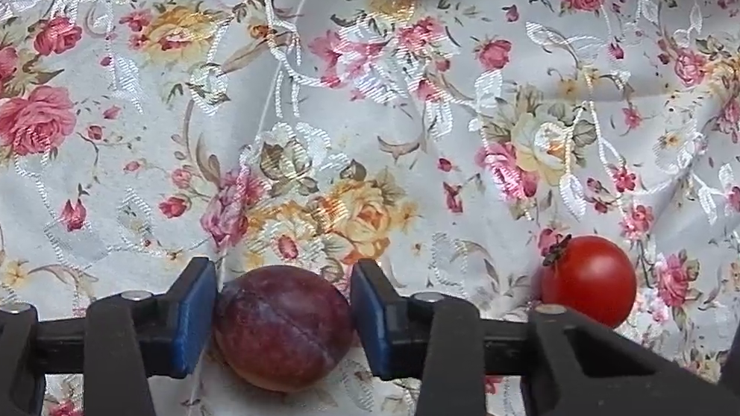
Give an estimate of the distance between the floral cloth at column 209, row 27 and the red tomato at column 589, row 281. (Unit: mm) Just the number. 155
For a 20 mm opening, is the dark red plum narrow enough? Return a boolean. False
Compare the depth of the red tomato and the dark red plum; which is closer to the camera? dark red plum
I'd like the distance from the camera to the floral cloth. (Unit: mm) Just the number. 192
